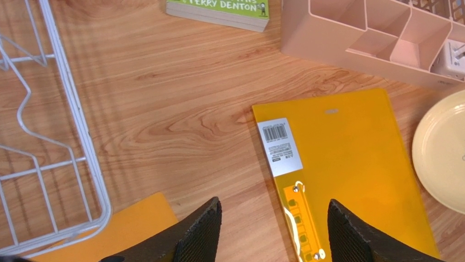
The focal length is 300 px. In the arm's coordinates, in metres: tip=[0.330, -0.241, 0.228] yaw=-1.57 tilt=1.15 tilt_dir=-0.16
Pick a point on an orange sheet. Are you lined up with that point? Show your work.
Orange sheet: pixel (142, 223)
Going straight down, the gripper lands at: (210, 226)
Error right in the image ~ -0.073 m
Error up in the image ~ 0.001 m
Image right, in the arm's axes = (cos(yaw), sin(yaw)) = (cos(-1.57), sin(-1.57)) = (0.001, -1.000)
Image up, in the arm's axes = (-sin(yaw), cos(yaw)) = (1.000, 0.001)
Move = error right * image right + error up * image up = -0.073 * (0.001, -1.000) + 0.001 * (1.000, 0.001) = (0.001, 0.073) m
New position = tip + move = (0.330, -0.241) + (0.001, 0.073) = (0.331, -0.168) m
Length of the move = sqrt(0.001**2 + 0.073**2) = 0.073 m
Lined up (within 0.02 m)? 0.073 >= 0.02, so no
